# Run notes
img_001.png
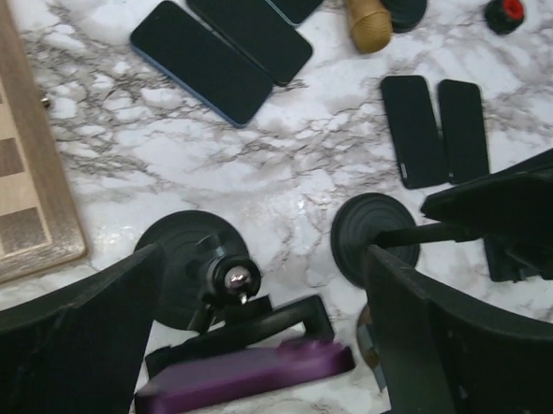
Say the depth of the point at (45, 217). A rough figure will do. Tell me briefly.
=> Measured from the camera, the point at (45, 217) is 30cm away.
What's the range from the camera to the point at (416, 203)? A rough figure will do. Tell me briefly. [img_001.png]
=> The scene depth at the point at (416, 203) is 45cm.
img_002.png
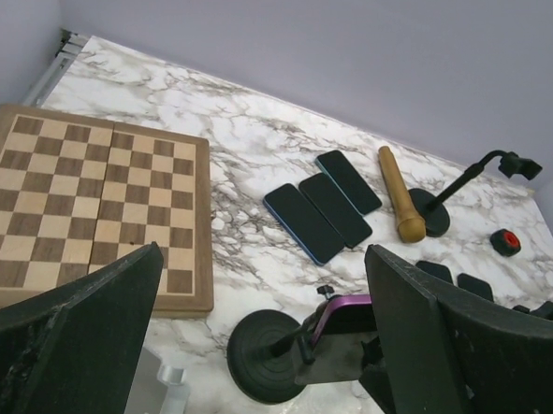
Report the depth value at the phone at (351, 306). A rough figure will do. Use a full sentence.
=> The range from the camera to the phone at (351, 306) is 25cm.
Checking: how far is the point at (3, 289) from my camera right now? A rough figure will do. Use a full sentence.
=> In this image, the depth of the point at (3, 289) is roughly 37cm.
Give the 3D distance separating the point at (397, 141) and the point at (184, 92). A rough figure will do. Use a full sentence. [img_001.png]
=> Between the point at (397, 141) and the point at (184, 92), the distance is 26cm.
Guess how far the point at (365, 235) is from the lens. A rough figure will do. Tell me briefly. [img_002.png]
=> Measured from the camera, the point at (365, 235) is 64cm away.
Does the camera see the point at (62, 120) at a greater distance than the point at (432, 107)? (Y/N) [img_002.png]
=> N
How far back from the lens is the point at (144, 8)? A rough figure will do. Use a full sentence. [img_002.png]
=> The point at (144, 8) has a depth from the camera of 65cm.
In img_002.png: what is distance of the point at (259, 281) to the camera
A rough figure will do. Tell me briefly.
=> Measured from the camera, the point at (259, 281) is 52cm away.
